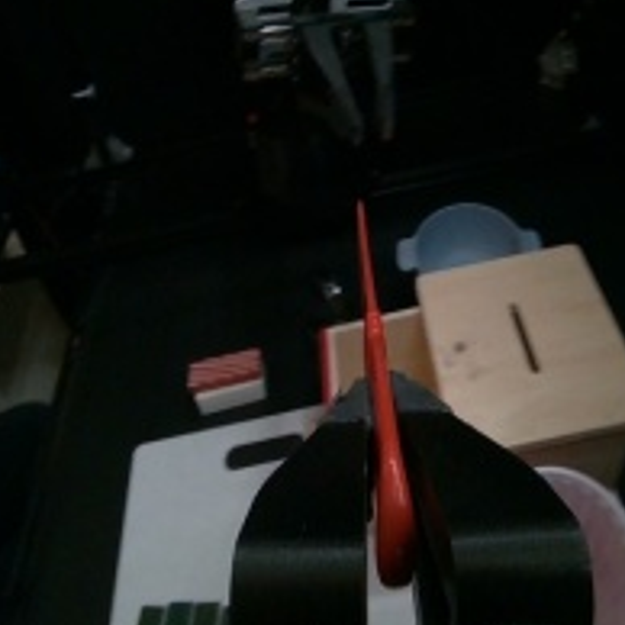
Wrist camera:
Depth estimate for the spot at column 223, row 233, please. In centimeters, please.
About 67.7 centimeters.
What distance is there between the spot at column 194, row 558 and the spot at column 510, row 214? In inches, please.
About 18.3 inches.
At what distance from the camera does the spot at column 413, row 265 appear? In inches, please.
About 22.4 inches.
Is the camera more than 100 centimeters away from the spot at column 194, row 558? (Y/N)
N.
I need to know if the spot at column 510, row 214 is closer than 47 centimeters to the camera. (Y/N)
N.
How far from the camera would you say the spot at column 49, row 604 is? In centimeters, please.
About 43.2 centimeters.
